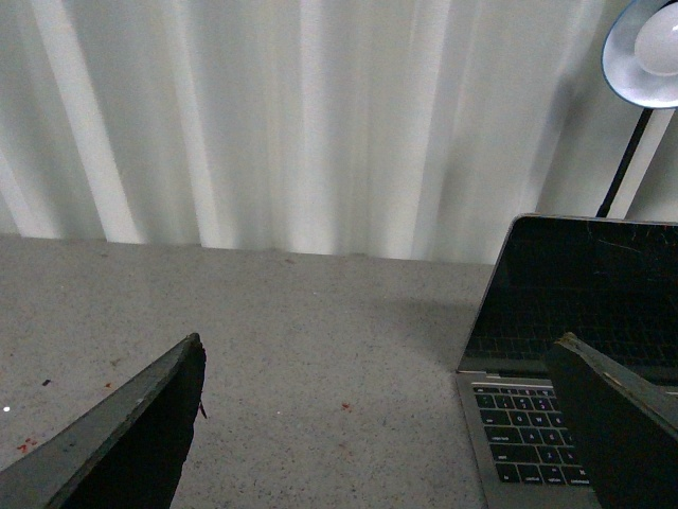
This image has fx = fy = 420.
Give the depth of the spot at pixel 137,72 relative to the camera.
=> Around 55.2 centimeters.
Along the viewing direction, how far away is the spot at pixel 430,456?
=> Around 37.6 centimeters.
Depth of the spot at pixel 314,400 from the viewer?
=> Around 42.4 centimeters.
I want to know how far the spot at pixel 261,87 is from the camera.
=> Around 55.5 centimeters.
Find the distance between the spot at pixel 595,393 and the camera.
=> Around 8.3 centimeters.
Who's farther from the camera here, the spot at pixel 507,467 or the spot at pixel 173,41?
=> The spot at pixel 173,41.
Any idea how far the spot at pixel 430,456 is from the spot at pixel 137,72?
=> Around 57.5 centimeters.
How far apart are the spot at pixel 595,393 and the spot at pixel 261,87 in real space, point to point?
=> Around 55.8 centimeters.
